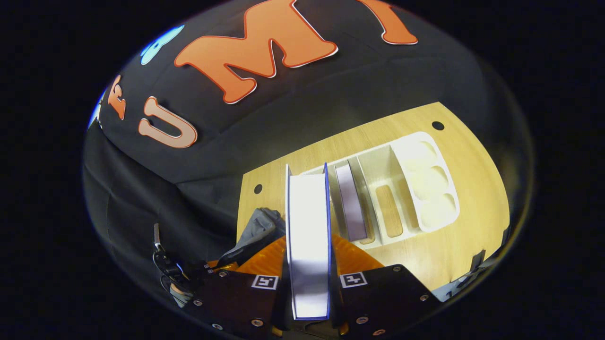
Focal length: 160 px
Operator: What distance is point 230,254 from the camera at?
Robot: About 28.5 centimeters
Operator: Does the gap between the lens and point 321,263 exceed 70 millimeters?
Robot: Yep
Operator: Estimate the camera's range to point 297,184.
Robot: About 12.9 centimeters
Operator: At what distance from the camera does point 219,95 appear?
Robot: About 35.4 centimeters
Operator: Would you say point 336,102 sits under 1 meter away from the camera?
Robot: Yep
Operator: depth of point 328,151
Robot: About 60.7 centimeters
